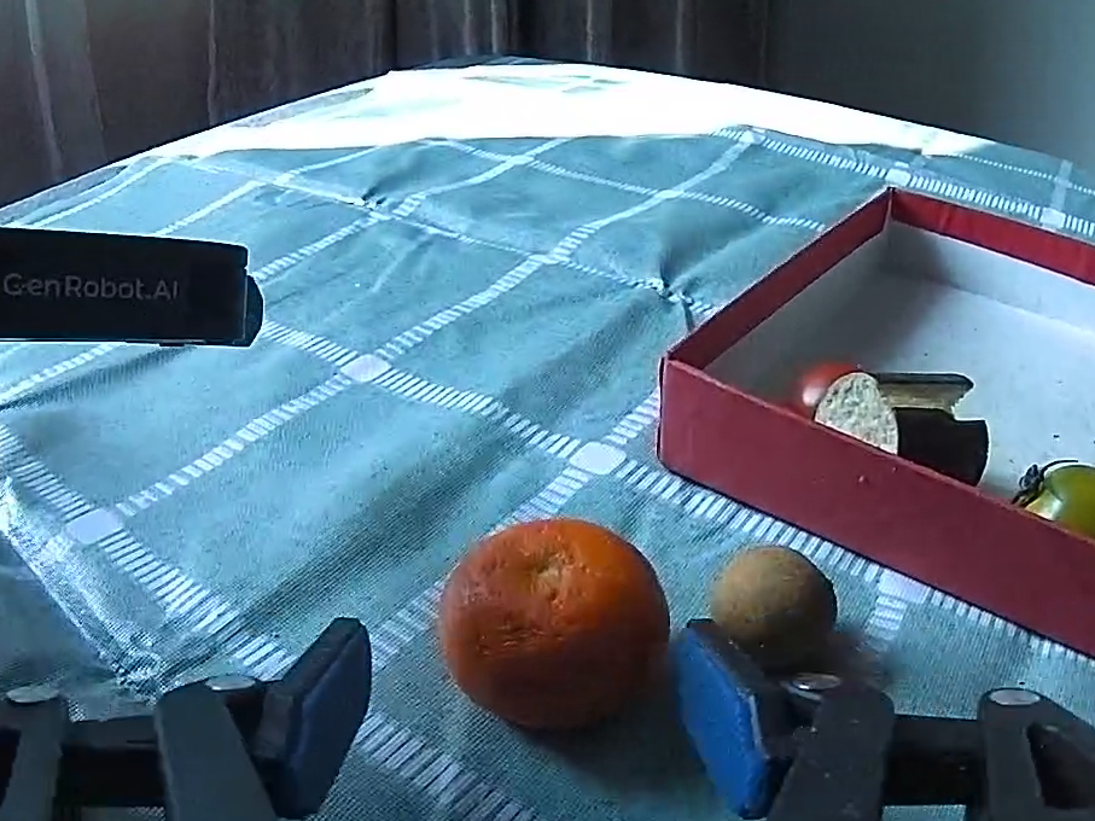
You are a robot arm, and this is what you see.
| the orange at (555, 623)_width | 4.5 cm |
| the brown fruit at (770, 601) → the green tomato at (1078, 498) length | 7.9 cm |
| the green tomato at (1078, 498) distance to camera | 17.7 cm |
